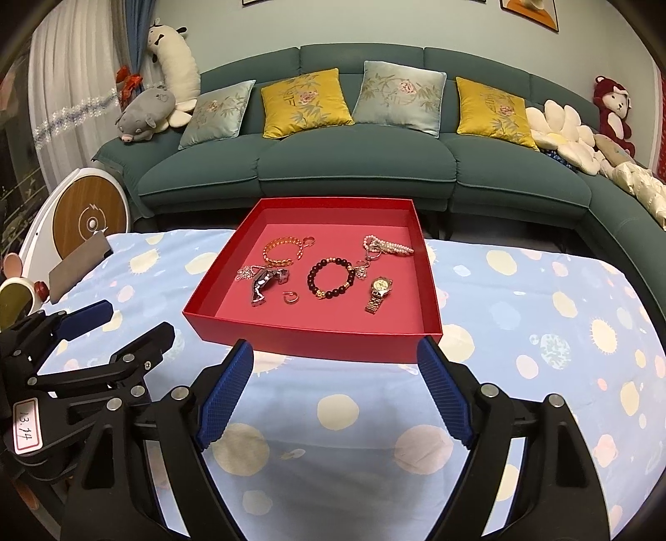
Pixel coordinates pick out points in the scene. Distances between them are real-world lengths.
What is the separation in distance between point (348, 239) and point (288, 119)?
94.4 cm

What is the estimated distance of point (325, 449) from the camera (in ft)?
0.549

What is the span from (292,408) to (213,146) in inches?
46.83

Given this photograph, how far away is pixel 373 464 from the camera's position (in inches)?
6.08

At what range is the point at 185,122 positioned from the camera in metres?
1.140

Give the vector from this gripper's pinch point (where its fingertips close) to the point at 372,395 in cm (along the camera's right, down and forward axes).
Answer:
(3.3, 7.2, 7.2)

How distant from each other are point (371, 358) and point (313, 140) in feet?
2.972

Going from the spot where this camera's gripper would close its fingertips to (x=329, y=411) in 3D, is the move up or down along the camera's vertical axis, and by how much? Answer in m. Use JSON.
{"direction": "down", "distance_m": 0.083}

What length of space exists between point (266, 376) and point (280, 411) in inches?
1.49

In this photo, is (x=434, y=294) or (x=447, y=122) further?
(x=447, y=122)

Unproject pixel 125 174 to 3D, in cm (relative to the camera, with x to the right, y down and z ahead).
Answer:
(-105.6, -48.4, 91.1)

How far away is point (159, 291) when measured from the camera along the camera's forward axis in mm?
312

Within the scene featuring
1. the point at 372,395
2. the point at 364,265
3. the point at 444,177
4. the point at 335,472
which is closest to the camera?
the point at 335,472

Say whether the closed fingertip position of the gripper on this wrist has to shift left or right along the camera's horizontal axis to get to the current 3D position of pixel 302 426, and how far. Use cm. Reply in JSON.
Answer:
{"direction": "left", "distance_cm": 2.6}

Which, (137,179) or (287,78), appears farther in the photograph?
(287,78)

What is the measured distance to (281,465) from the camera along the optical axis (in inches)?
6.13

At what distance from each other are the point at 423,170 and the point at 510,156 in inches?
15.56

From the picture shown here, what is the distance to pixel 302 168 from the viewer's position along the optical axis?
826 millimetres

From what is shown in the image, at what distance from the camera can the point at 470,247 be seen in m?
0.345

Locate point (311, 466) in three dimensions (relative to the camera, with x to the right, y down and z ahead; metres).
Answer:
(-0.017, 0.153, 0.156)

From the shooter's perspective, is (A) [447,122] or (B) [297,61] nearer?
(A) [447,122]

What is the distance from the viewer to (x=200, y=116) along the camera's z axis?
109.0 centimetres

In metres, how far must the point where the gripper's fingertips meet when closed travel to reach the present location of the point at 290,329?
0.083

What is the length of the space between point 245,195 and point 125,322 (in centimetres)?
75.2

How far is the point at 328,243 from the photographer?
372 millimetres

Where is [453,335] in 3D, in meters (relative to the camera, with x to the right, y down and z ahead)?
(0.125, 0.068, 0.240)

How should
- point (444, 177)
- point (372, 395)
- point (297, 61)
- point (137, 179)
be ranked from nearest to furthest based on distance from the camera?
1. point (372, 395)
2. point (444, 177)
3. point (137, 179)
4. point (297, 61)
